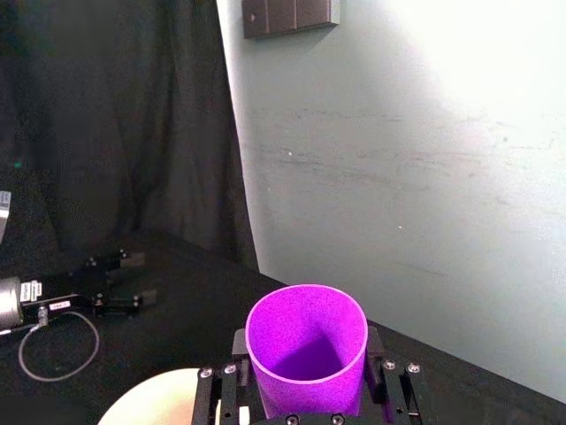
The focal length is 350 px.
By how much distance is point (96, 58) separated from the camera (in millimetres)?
780

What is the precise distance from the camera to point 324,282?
3.220ft

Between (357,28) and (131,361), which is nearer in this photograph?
(131,361)

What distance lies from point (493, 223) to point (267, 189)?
1.921 ft

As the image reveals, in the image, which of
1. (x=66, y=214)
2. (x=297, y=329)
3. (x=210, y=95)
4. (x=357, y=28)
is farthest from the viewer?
(x=210, y=95)

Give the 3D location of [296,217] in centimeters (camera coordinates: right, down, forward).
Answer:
(4.0, 1.2, 97.9)

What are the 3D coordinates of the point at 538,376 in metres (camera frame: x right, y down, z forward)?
(0.498, 0.319, 0.672)

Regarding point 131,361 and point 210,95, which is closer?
point 131,361

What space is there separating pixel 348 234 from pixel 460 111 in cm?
37.5

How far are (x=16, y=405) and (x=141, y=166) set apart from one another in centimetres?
60.8

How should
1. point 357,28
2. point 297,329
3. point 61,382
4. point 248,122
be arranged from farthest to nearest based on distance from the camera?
1. point 248,122
2. point 357,28
3. point 61,382
4. point 297,329

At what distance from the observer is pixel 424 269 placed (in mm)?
765

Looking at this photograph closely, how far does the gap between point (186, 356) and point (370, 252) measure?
1.678ft

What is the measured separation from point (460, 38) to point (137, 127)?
735 mm

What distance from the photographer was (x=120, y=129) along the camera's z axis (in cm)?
85.0

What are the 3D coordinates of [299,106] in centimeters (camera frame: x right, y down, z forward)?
(4.2, -26.5, 86.7)

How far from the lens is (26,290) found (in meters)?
0.42

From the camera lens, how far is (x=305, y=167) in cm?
90.5

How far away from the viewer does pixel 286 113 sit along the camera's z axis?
899 mm

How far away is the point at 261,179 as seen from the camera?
3.382 ft

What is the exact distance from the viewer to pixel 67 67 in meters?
0.75

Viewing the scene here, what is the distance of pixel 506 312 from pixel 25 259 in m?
1.03

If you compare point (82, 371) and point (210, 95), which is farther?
point (210, 95)
